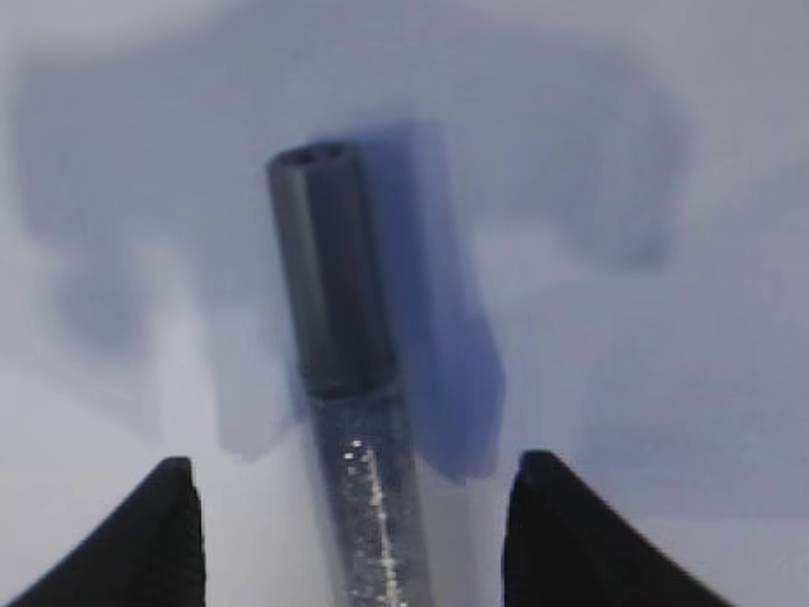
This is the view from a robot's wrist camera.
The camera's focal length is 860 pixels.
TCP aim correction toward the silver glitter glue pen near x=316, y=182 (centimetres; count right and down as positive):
0, -4
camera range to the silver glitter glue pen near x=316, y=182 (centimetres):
11
